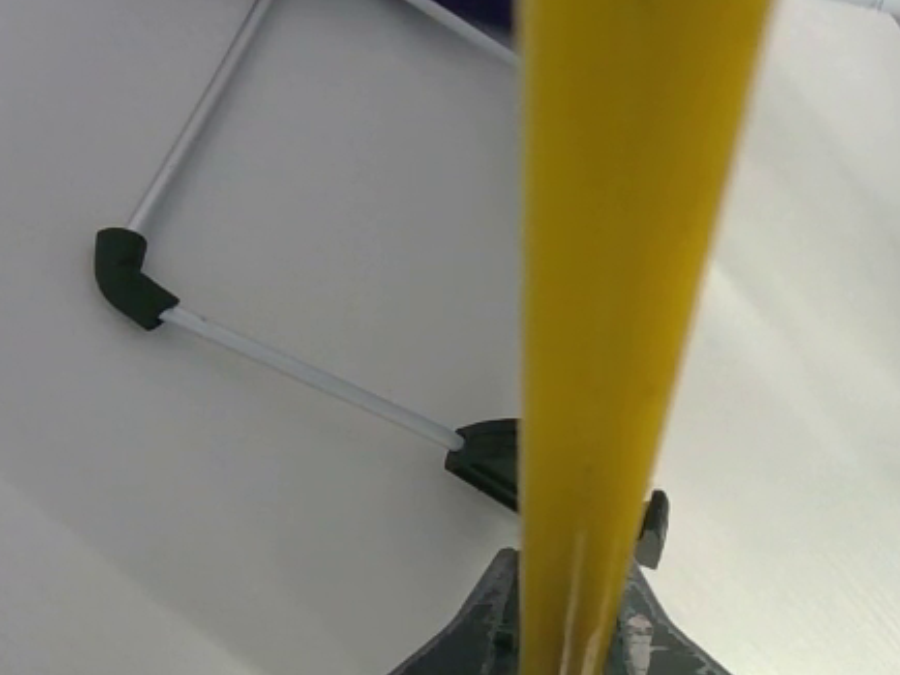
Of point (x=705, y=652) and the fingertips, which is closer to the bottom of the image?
point (x=705, y=652)
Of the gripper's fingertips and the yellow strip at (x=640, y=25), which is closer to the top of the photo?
the yellow strip at (x=640, y=25)
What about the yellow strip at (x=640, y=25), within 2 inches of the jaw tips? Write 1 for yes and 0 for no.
0
